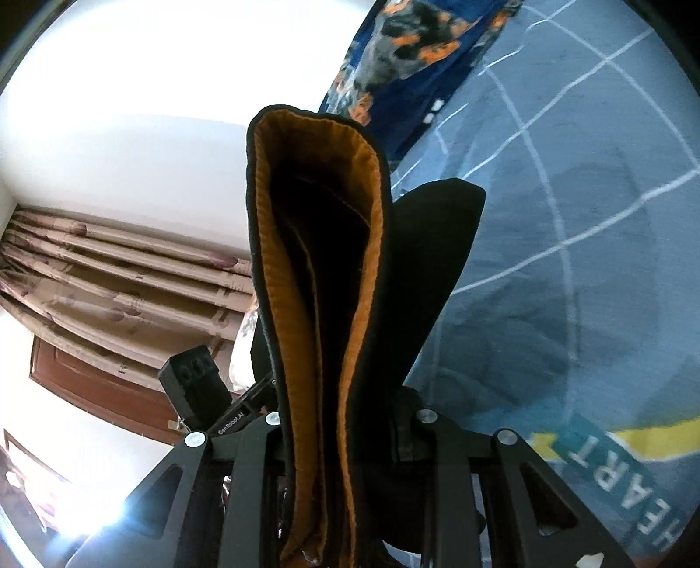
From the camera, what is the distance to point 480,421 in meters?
0.164

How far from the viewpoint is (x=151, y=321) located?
40.90 inches

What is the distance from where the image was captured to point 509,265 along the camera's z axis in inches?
7.00

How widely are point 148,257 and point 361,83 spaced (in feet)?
3.948

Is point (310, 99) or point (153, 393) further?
point (153, 393)

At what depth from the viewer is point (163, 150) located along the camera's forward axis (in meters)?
0.637

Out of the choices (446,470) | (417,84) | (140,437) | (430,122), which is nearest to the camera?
(446,470)

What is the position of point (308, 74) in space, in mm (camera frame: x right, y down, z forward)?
(-92, -500, 444)

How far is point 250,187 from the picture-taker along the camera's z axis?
0.215 feet

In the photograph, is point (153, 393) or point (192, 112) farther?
point (153, 393)

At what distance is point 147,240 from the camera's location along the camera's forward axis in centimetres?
104.7

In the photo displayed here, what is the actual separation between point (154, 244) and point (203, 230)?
0.288 meters

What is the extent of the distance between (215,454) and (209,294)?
3.976 ft

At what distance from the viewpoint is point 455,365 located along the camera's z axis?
0.209m

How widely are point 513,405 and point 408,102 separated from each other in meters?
0.404

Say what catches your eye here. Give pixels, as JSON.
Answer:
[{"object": "waistband", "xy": [315, 270]}]

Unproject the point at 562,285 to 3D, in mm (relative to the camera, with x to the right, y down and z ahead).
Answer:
(132, -8, 129)

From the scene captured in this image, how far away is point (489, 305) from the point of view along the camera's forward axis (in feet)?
0.620
